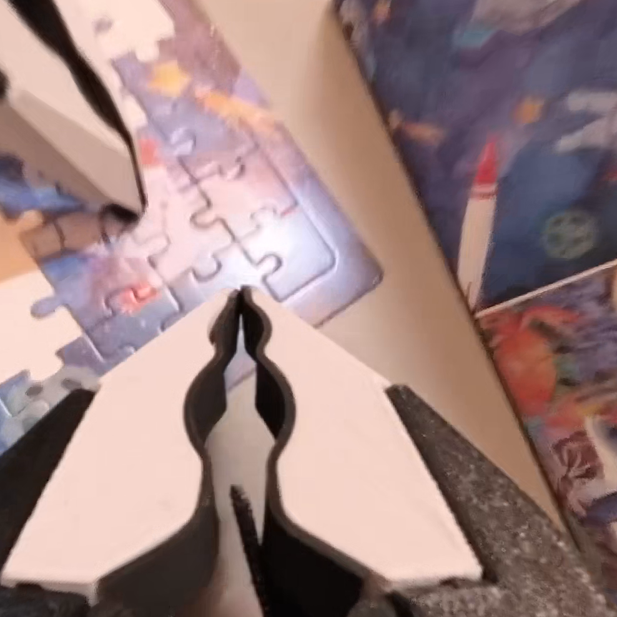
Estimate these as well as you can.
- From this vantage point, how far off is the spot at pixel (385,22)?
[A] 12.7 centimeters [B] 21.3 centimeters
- [B]
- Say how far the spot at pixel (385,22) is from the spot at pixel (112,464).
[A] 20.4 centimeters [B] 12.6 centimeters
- [A]
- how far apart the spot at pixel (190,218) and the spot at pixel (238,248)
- 2.0 centimeters
